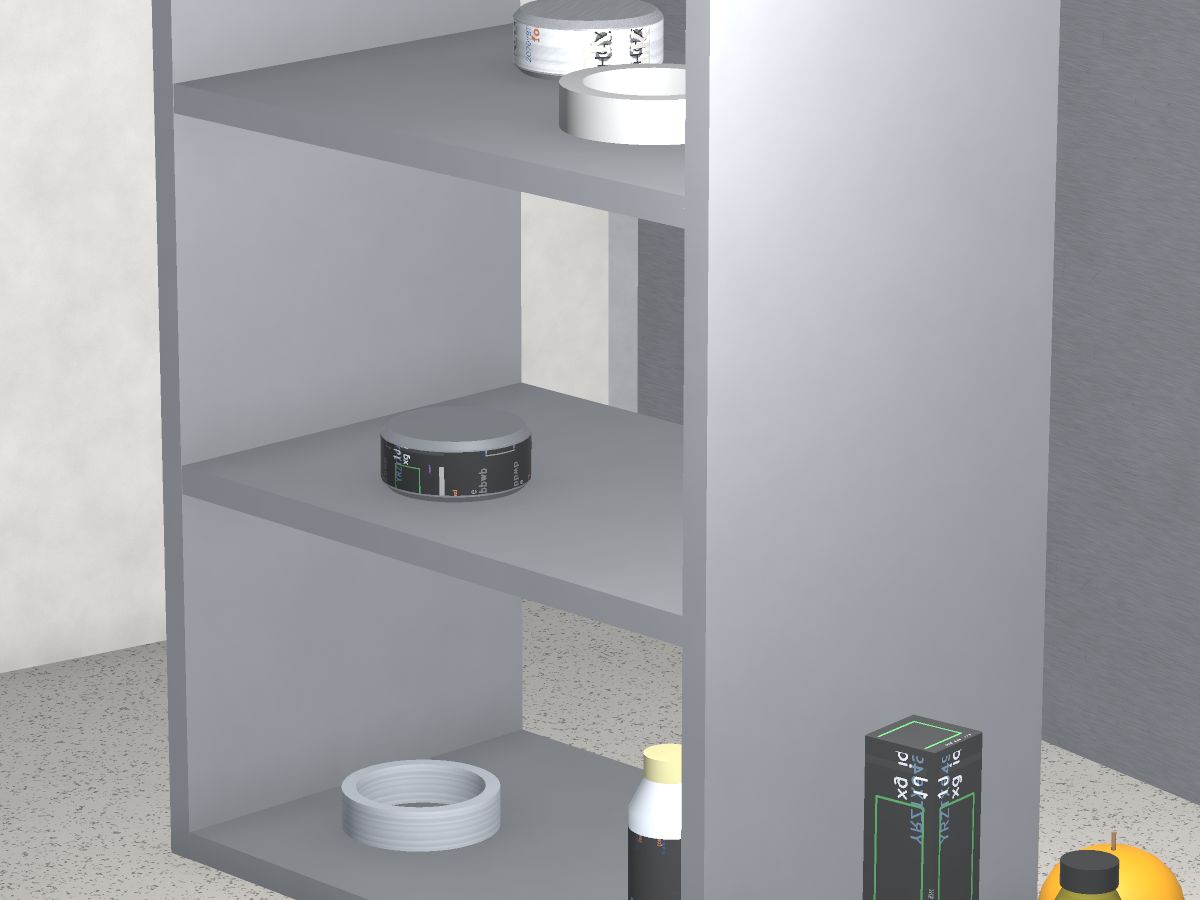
camera depth of the can at (584, 35) = 2.8 m
the point at (1066, 84) camera distance = 3.1 m
distance between the can at (584, 35) and the point at (682, 294) = 0.7 m
camera-to-point at (1090, 838) distance = 3.0 m
the point at (721, 893)/the point at (682, 294) farther from lens = the point at (682, 294)
distance from camera to the point at (1032, 777) = 2.8 m
Distance (the point at (721, 893), the point at (1090, 838)) = 0.4 m
